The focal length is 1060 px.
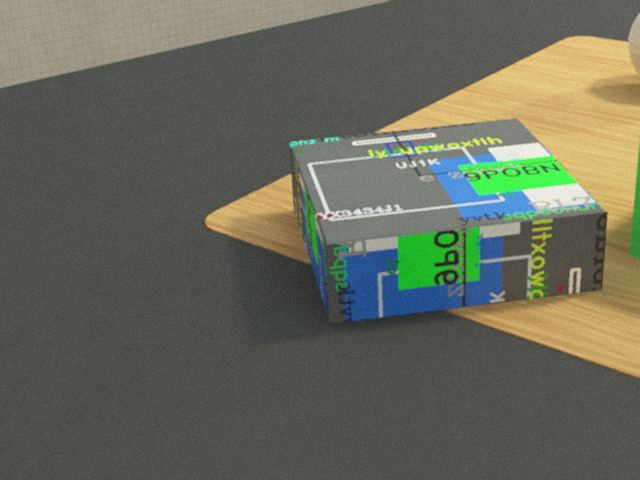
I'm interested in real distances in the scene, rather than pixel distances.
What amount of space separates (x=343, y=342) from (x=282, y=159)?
0.22 m

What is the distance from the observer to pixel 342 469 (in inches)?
15.11

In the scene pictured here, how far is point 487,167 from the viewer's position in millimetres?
521

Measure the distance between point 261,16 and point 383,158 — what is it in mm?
2799

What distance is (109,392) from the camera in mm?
437

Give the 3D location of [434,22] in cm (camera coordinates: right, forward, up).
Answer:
(10.1, 92.8, 19.1)

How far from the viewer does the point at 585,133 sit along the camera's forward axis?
26.28 inches

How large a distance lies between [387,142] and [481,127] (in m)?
0.05

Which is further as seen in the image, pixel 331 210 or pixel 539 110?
pixel 539 110

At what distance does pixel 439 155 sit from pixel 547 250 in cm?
9.0

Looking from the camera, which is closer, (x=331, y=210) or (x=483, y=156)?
(x=331, y=210)

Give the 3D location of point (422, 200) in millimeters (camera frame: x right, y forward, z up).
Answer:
(48, 490, 18)

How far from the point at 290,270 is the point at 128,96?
0.32m

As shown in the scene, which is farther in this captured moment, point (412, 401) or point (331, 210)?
point (331, 210)

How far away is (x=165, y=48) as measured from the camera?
3.12m

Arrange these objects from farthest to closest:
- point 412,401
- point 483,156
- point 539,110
point 539,110, point 483,156, point 412,401

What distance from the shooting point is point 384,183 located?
51.0cm

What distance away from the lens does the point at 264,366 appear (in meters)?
0.45

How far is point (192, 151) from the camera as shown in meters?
0.68

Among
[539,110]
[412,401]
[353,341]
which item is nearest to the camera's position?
[412,401]

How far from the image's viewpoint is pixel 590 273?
1.585 ft

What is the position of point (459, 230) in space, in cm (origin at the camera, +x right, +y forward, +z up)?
(6.1, 46.3, 0.4)

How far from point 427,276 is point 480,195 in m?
0.05
